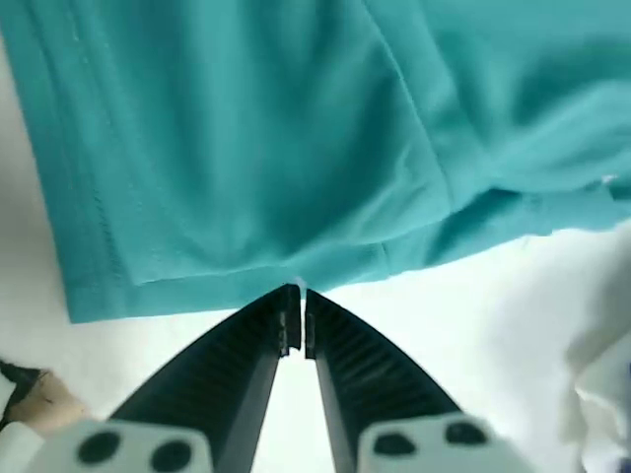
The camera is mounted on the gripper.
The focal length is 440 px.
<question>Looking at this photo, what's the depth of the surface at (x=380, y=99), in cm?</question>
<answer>13.0 centimeters</answer>
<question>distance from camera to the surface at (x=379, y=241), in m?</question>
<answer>0.143 meters</answer>
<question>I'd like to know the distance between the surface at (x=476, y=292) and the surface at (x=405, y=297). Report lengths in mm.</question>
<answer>26 millimeters</answer>
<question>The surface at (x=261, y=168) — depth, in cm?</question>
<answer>13.5 centimeters</answer>
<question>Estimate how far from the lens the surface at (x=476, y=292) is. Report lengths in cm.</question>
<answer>15.9 centimeters</answer>
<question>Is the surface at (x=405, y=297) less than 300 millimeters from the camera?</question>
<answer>yes</answer>
